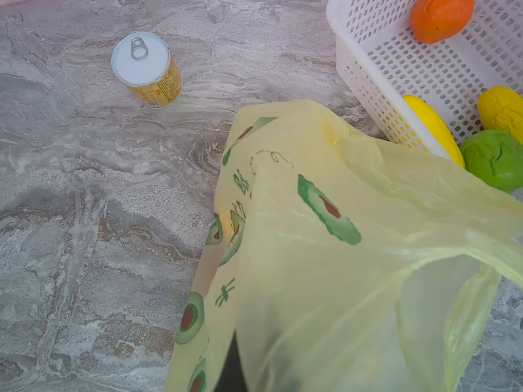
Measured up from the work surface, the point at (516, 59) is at 0.040 m.
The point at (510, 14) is 0.067 m above the work surface.
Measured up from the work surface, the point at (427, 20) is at 0.048 m.
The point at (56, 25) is 0.000 m above the work surface.
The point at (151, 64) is 0.060 m above the work surface.
